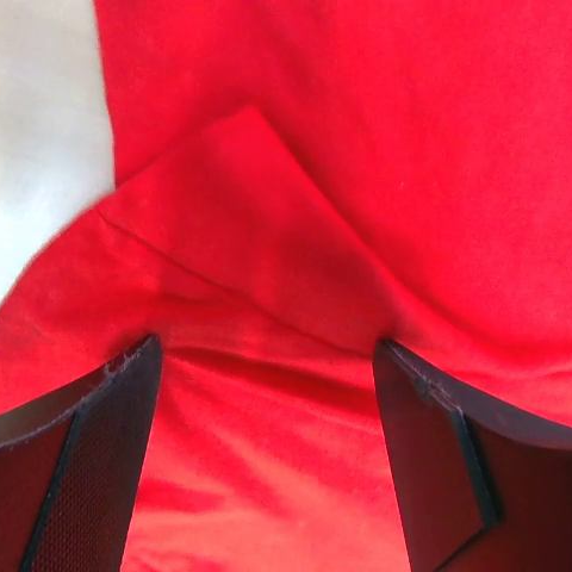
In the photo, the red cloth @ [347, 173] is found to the right of the gripper.
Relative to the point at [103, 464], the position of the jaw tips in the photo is higher.
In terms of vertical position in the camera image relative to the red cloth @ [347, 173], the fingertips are further down.
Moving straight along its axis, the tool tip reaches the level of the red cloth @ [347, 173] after 28 mm.
